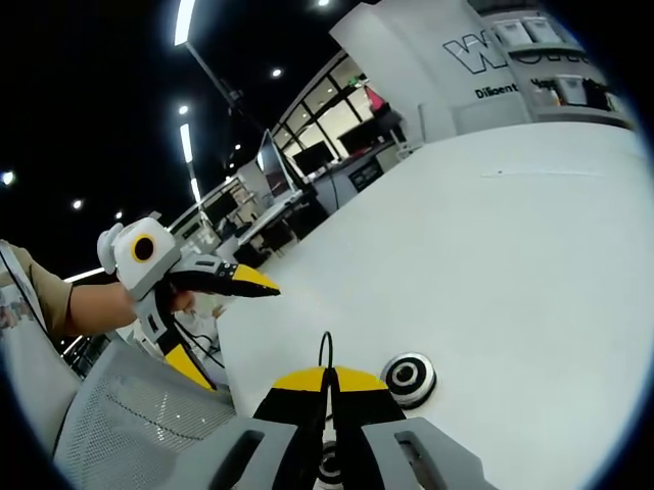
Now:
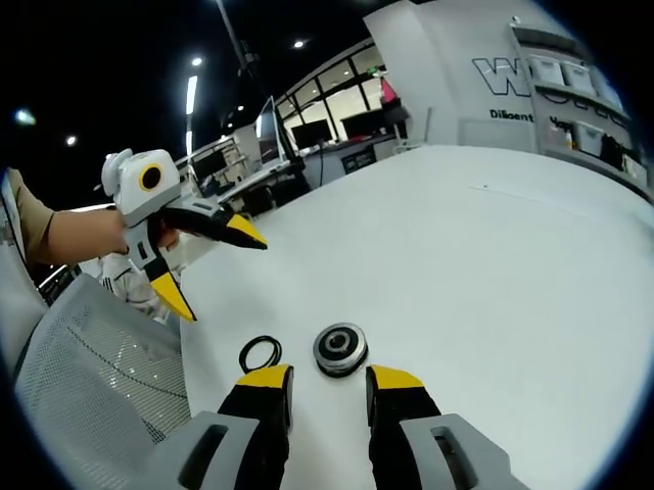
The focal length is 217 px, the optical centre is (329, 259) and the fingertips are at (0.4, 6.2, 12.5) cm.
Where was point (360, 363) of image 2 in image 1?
[430, 392]
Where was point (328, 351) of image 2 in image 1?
[397, 386]
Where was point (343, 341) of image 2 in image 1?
[411, 373]
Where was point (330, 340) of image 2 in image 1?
[397, 374]
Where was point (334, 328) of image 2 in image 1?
[398, 359]
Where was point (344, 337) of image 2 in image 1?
[411, 368]
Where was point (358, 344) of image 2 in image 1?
[426, 374]
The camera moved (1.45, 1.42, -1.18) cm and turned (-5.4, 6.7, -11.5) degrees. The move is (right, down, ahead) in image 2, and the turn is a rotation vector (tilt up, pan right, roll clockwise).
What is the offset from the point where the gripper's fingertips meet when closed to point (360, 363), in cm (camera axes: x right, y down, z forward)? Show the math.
In image 1: (430, 392)
Lens distortion: too large to triangulate
Depth by eye ≈ 14.9 cm
Right of the camera ≈ 2.4 cm
Down from the camera ≈ 7.9 cm
Offset = (right, down, depth) - fingertips = (2.4, 7.9, 14.9) - (0.4, 6.2, 12.5) = (2.0, 1.7, 2.4) cm
Between the fingers? no
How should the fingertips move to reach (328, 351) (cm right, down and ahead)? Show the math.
In image 1: (397, 386)
Lens distortion: too large to triangulate
Depth by eye ≈ 15.2 cm
Right of the camera ≈ -0.1 cm
Down from the camera ≈ 6.9 cm
Offset = (right, down, depth) - fingertips = (-0.1, 6.9, 15.2) - (0.4, 6.2, 12.5) = (-0.5, 0.7, 2.7) cm
Between the fingers? no
